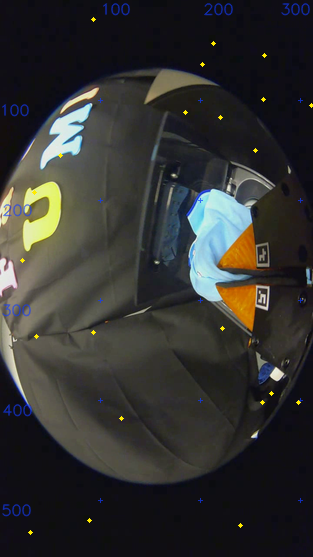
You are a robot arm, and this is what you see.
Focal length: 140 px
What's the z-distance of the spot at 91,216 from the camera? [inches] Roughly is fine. 22
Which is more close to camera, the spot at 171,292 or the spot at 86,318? spot at 171,292
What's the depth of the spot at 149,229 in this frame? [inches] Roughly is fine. 9
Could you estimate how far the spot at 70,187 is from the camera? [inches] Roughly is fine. 17
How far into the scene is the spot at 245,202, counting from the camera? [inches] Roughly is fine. 11
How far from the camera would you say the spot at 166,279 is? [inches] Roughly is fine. 12
